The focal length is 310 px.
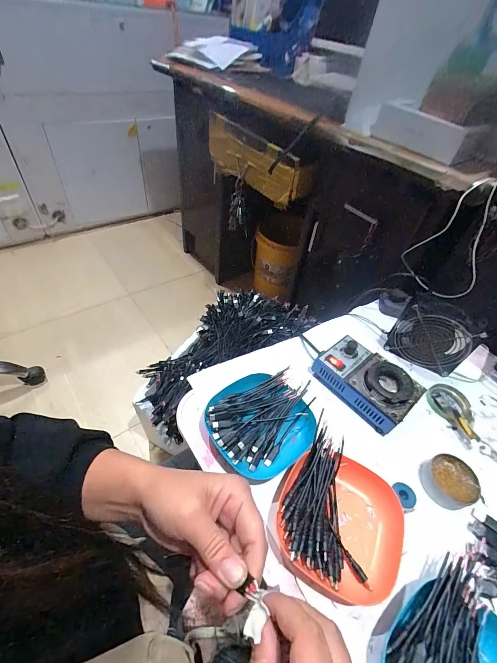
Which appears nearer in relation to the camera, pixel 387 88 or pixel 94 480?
pixel 94 480

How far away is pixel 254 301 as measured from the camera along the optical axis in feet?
2.979

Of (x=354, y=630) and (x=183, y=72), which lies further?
(x=183, y=72)

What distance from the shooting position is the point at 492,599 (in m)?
0.335

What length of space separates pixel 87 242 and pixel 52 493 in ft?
4.633

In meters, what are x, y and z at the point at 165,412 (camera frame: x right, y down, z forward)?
(-0.205, 0.199, 0.759)

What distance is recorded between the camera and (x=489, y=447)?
0.452 m

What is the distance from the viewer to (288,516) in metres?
0.357

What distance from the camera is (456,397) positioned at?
520 mm

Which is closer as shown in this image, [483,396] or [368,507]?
[368,507]

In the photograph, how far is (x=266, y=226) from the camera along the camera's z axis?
1.181 m

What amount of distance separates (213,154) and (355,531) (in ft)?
3.246

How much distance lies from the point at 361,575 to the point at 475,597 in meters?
0.110

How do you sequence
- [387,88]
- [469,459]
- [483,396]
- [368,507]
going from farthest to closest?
[387,88], [483,396], [469,459], [368,507]

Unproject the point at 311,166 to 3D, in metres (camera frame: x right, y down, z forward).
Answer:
(0.154, -0.403, 0.750)

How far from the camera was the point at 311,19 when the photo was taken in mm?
988

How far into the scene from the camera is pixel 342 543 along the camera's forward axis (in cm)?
35.6

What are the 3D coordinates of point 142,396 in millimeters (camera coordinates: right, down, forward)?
(-272, 166, 788)

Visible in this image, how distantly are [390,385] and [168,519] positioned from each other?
1.210ft

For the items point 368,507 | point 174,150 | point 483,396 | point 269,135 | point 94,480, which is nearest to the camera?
point 94,480

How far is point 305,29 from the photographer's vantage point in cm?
103.8

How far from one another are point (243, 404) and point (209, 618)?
56.3 cm
